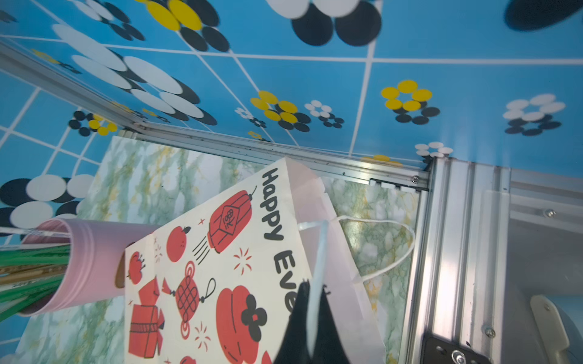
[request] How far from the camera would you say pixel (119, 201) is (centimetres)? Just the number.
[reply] 44.5
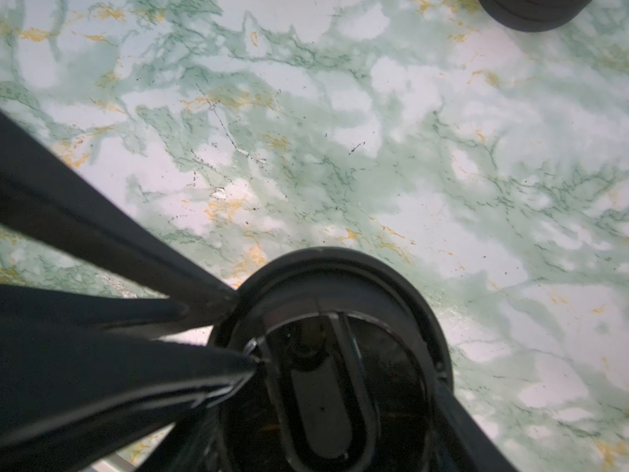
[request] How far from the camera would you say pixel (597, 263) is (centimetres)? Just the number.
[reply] 19.0
